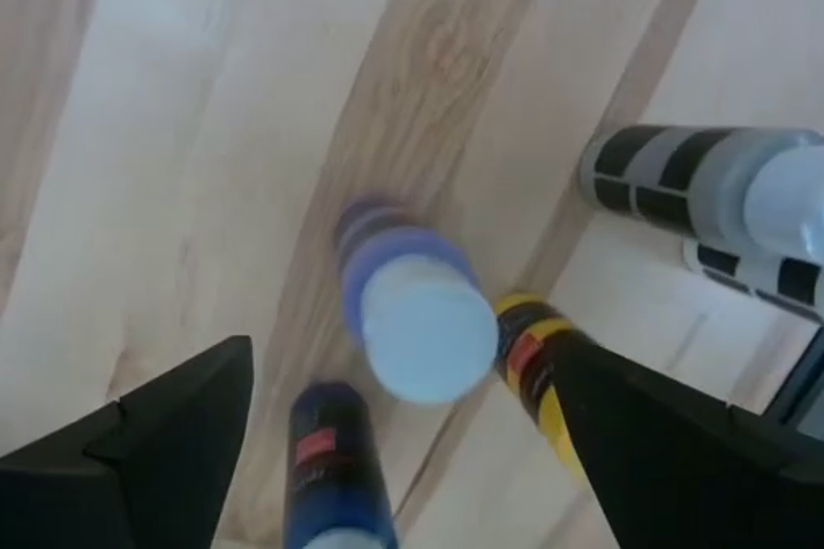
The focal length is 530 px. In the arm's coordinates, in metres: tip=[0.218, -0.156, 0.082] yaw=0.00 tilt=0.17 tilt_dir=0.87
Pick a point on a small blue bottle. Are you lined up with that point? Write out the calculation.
Small blue bottle: at (407, 302)
Going straight down, the gripper lands at: (417, 358)
Gap right in the picture ≈ -0.004 m
Gap up in the picture ≈ 0.014 m
Picture right, in the arm's axes = (cos(yaw), sin(yaw)) = (cos(0.00), sin(0.00)) = (1.000, 0.000)
Picture up, in the arm's axes = (-sin(yaw), cos(yaw)) = (0.000, 1.000)
Move = gap right * picture right + gap up * picture up = -0.004 * (1.000, 0.000) + 0.014 * (0.000, 1.000) = (-0.004, 0.014) m
New position = tip + move = (0.218, -0.156) + (-0.004, 0.014) = (0.214, -0.142) m
Length of the move = sqrt((-0.004)^2 + 0.014^2) = 0.015 m
Lined up (within 0.02 m)? 0.015 < 0.02, so yes
